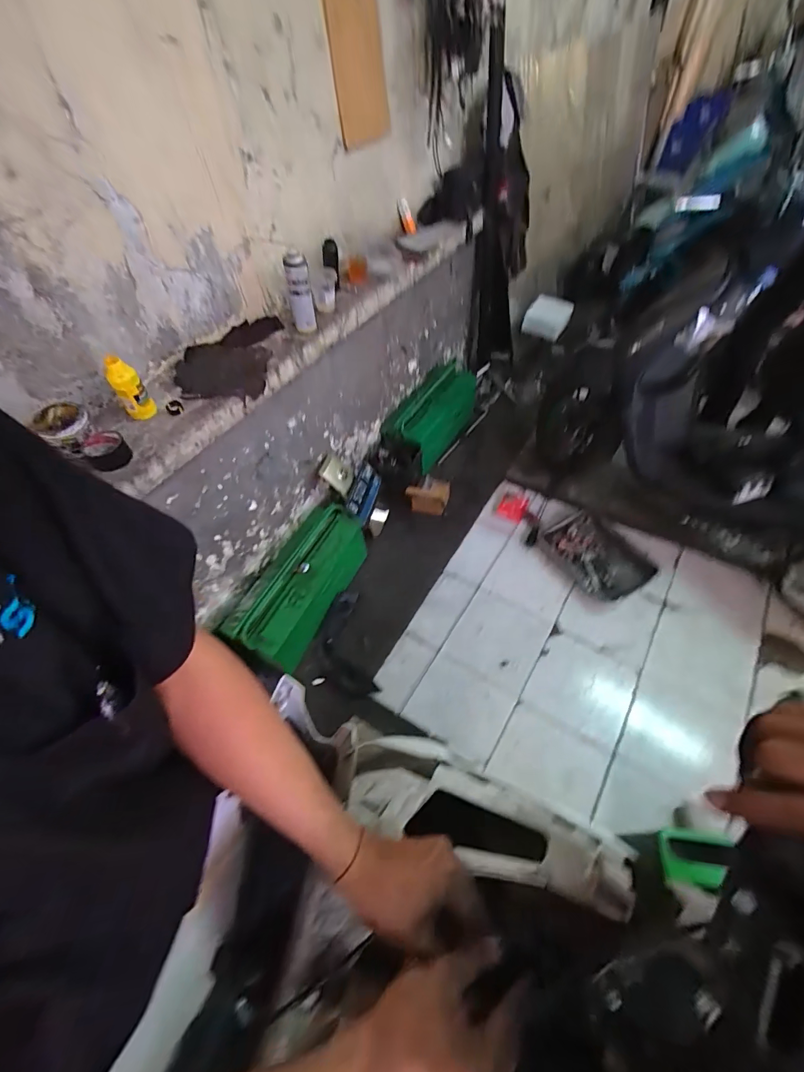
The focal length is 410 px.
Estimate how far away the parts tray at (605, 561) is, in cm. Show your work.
Edge pixels: (561, 520), (634, 592)
Physical size ≈ 40.1 cm
Size in pixels = √((634 − 561)² + (592 − 520)²) = 103 px
Distance from the camera = focal length × physical size / size in pixels = 410 × 40.1 / 103 = 159.6 cm
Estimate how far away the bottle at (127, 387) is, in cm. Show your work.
Edge pixels: (109, 355), (147, 420)
Physical size ≈ 18.0 cm
Size in pixels = √((147 − 109)² + (420 − 355)²) = 75 px
Distance from the camera = focal length × physical size / size in pixels = 410 × 18.0 / 75 = 98.4 cm
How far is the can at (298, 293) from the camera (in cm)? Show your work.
Edge pixels: (292, 251), (307, 334)
Physical size ≈ 24.5 cm
Size in pixels = √((307 − 292)² + (334 − 251)²) = 84 px
Distance from the camera = focal length × physical size / size in pixels = 410 × 24.5 / 84 = 119.6 cm
